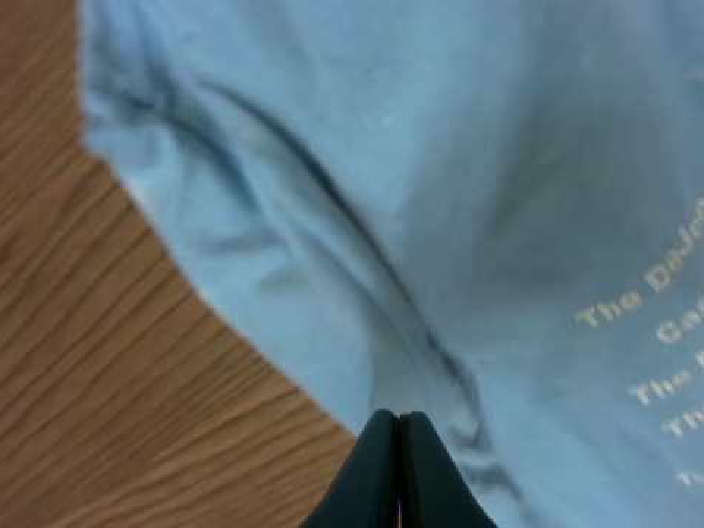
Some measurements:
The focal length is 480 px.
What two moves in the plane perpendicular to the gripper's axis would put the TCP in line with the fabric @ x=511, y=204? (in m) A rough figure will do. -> 0.04 meters to the right, then 0.02 meters up
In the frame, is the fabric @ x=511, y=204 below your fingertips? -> no
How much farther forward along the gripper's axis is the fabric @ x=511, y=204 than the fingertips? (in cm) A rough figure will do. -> 9 centimeters
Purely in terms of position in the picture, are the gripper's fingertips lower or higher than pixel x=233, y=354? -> lower
